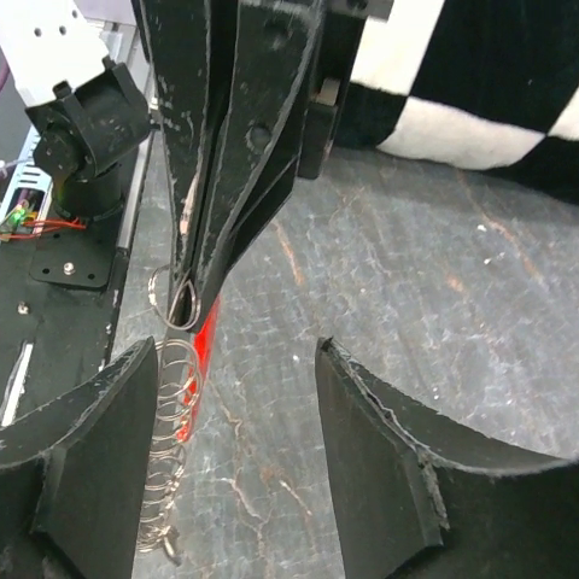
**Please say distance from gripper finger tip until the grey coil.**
About 5 cm

